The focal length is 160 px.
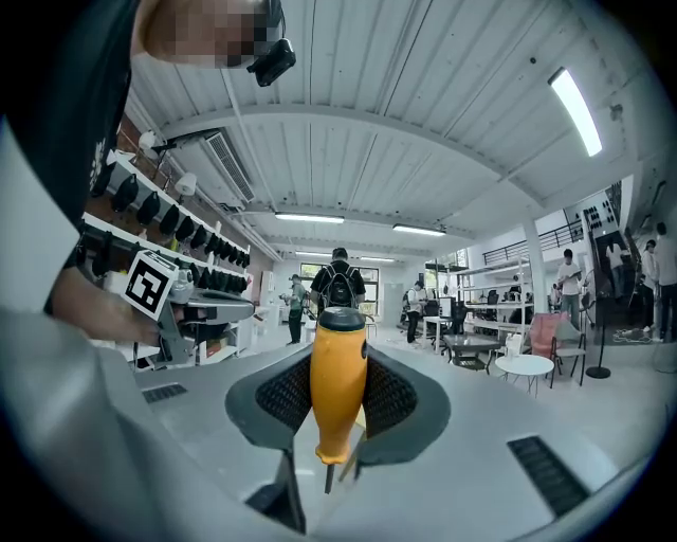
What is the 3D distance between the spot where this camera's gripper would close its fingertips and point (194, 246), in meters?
2.018

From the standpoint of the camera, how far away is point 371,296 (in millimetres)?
5942

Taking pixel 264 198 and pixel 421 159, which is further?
pixel 264 198

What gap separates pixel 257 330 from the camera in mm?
3646

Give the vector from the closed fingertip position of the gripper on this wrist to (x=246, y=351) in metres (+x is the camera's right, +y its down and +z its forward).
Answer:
(-1.800, 1.609, 2.525)

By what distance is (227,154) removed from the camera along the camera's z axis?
1.452 metres

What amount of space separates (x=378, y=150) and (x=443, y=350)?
3.932 meters

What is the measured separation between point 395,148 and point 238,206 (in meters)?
2.795

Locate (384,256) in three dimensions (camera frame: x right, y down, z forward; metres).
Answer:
(1.523, -0.325, 5.433)

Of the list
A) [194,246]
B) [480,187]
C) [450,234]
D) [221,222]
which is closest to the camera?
[194,246]

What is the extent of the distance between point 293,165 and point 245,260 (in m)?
1.766

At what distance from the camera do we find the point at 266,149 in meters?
1.713

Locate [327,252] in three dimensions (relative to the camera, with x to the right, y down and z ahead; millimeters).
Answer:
(-430, -448, 5232)

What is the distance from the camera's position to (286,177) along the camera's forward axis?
2.264m

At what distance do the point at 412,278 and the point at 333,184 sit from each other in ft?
16.450

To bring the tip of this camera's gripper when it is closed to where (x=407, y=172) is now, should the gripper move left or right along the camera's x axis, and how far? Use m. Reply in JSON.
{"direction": "right", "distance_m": 0.967}

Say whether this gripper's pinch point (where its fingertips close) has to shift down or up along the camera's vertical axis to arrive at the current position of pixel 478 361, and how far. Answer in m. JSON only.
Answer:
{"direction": "down", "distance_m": 1.286}

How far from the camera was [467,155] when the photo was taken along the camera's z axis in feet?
4.328

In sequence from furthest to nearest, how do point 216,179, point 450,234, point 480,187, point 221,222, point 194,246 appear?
point 450,234 > point 221,222 > point 480,187 > point 216,179 > point 194,246

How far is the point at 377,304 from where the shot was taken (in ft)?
19.491

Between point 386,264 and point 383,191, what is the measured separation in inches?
161.41

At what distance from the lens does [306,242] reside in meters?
4.944

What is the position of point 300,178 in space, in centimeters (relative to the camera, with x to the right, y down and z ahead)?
(-61.9, -137.4, 229.5)

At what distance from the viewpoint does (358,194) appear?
265.2 centimetres

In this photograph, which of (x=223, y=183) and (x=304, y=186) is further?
(x=304, y=186)

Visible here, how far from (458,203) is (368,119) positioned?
2357 millimetres

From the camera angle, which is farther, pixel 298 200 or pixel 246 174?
pixel 298 200
